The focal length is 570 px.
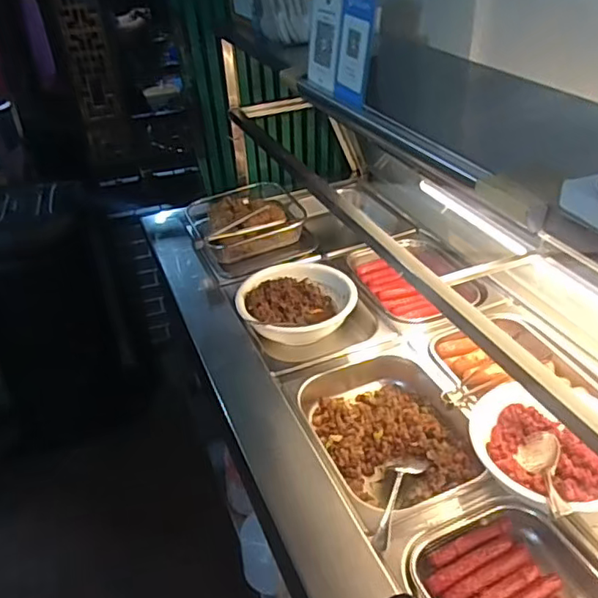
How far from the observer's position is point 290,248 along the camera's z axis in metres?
1.44

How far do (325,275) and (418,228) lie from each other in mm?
368

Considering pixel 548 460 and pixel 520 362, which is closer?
pixel 520 362

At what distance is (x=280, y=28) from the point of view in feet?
3.55

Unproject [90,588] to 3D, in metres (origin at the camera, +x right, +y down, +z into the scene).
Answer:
(-0.553, 0.769, 1.500)

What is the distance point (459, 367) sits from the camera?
3.504 ft

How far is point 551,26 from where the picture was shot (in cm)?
109.8

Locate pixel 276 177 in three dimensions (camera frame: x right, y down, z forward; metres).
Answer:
(-0.068, -0.367, 1.713)

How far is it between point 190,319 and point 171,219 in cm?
44.9

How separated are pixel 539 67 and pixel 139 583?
5.243 ft

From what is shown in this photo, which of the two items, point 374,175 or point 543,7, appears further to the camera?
point 374,175

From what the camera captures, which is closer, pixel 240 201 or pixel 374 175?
pixel 240 201

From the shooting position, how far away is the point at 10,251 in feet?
5.53

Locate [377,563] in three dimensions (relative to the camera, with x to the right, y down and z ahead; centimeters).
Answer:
(10.0, 33.9, 72.5)

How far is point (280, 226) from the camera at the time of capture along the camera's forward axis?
1.43 metres

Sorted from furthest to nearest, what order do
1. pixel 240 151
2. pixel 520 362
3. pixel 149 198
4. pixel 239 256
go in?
pixel 149 198 → pixel 240 151 → pixel 239 256 → pixel 520 362

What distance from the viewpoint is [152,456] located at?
171.2 cm

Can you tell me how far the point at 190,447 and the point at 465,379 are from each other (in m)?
1.03

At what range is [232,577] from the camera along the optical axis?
159.7 centimetres

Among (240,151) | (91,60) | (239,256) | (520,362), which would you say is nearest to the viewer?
(520,362)

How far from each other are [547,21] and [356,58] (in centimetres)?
55.4

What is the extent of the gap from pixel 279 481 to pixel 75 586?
1001mm

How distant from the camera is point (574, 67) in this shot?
1090 millimetres
